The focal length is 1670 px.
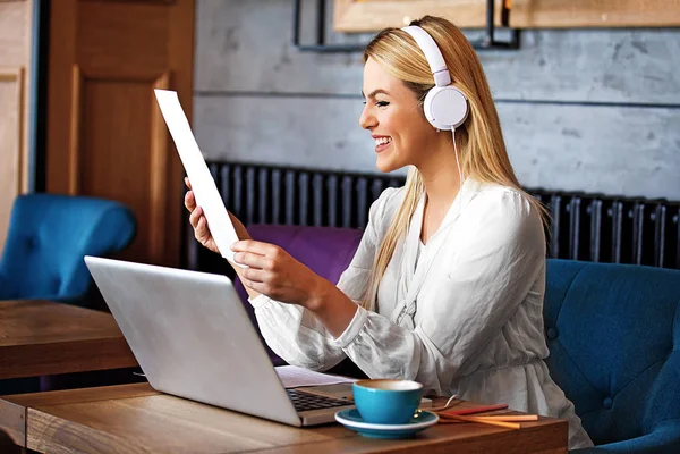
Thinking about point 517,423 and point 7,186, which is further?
point 7,186

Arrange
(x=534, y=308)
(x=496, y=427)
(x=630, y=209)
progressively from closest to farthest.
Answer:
(x=496, y=427), (x=534, y=308), (x=630, y=209)

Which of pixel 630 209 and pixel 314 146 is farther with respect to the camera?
pixel 314 146

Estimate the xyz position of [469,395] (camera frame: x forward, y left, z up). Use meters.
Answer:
(2.62, -0.20, -0.26)

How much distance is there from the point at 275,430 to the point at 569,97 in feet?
8.86

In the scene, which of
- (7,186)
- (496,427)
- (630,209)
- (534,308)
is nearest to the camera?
(496,427)

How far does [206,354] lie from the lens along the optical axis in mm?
2174

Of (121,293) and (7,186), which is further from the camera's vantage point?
(7,186)

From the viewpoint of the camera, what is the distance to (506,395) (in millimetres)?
2629

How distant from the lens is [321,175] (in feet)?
17.6

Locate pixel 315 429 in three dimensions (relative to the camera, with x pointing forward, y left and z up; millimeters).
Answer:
(2033, 30, -247)

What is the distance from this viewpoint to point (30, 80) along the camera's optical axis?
5.52 metres

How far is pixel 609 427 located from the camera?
3095mm

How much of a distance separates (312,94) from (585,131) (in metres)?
1.45

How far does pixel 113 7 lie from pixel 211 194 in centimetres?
346

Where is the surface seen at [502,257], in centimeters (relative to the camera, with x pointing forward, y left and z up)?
(257, -25, -5)

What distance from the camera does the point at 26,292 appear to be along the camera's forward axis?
5052 millimetres

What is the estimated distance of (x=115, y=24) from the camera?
5668 mm

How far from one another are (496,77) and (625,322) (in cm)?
182

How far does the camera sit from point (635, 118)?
4.35 meters

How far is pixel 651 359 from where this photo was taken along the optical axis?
3.05m

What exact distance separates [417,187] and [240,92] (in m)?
3.27

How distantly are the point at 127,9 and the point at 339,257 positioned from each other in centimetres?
196
